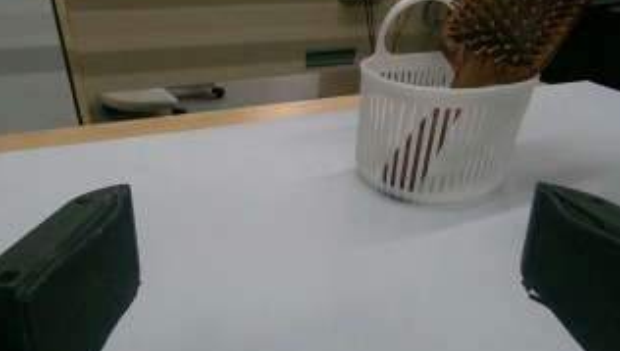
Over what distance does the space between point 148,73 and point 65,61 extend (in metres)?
0.25

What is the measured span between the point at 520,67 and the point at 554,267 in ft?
0.89

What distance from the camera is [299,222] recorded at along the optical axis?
30.4cm

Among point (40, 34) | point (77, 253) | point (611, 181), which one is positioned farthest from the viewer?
point (40, 34)

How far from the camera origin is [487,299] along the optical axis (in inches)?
9.88

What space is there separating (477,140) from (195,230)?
20.8 centimetres

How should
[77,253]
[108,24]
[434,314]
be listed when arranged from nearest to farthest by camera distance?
1. [77,253]
2. [434,314]
3. [108,24]

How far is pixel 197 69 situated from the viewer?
143.7 centimetres

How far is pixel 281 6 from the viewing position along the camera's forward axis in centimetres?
144.5

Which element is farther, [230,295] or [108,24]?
[108,24]

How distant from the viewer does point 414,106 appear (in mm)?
297

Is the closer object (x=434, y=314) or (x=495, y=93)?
(x=434, y=314)

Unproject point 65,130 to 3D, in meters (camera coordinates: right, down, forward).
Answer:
(-0.281, -0.052, 0.472)

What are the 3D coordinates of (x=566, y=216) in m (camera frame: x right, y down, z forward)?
(0.048, 0.008, 0.082)

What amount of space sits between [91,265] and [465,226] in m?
0.28

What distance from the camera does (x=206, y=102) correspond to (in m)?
2.06

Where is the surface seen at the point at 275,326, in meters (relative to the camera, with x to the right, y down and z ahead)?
(-0.018, 0.079, 0.223)

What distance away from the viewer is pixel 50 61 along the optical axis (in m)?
1.19

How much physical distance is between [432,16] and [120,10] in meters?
1.15

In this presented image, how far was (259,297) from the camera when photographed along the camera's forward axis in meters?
0.24

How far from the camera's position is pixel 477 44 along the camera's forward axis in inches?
12.63

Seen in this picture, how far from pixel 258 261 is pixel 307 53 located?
4.626 feet

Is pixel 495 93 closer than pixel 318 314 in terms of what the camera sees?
No
